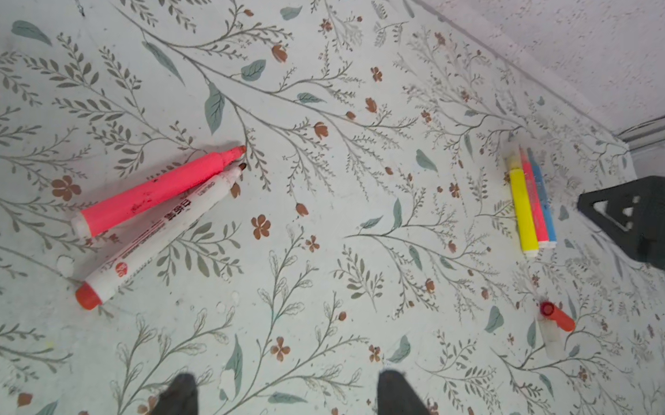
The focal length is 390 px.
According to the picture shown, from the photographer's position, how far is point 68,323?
0.203 m

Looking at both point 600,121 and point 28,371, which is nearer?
point 28,371

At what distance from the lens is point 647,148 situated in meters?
0.784

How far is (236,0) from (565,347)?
48.6 centimetres

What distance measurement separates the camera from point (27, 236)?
0.199 meters

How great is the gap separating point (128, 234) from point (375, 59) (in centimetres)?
29.6

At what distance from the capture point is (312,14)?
0.370 m

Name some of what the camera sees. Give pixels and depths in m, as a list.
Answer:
- small red tubular cap (556, 315): 0.453 m
- uncapped coral-pink highlighter (155, 191): 0.232 m

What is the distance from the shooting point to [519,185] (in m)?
0.490

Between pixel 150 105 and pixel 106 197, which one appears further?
pixel 150 105

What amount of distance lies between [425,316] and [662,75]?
0.614m

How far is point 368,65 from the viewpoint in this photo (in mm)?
399

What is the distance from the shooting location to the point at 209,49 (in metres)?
0.292

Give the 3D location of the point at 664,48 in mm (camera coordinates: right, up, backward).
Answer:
(489, 226, -615)

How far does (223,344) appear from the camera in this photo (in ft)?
0.820

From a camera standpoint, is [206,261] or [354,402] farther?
[354,402]

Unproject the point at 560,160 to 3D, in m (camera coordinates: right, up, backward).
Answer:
(0.327, 0.067, -0.597)

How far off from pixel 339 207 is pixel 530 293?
0.865 ft
